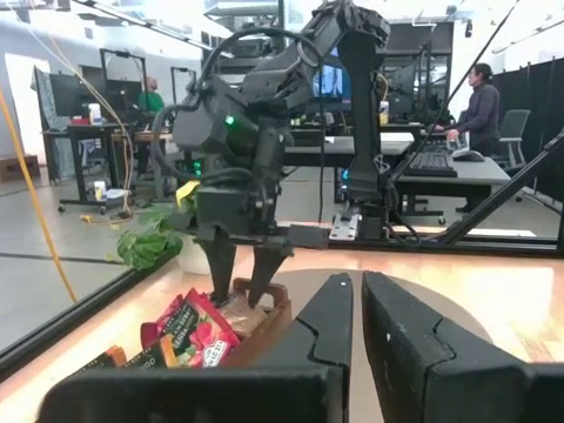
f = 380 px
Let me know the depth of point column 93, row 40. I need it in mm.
4652 mm
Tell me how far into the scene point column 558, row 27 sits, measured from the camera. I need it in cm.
353 cm
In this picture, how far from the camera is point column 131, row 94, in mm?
4533 mm
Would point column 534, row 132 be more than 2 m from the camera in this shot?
Yes
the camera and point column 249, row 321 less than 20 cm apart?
No
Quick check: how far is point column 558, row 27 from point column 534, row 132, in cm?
110 cm
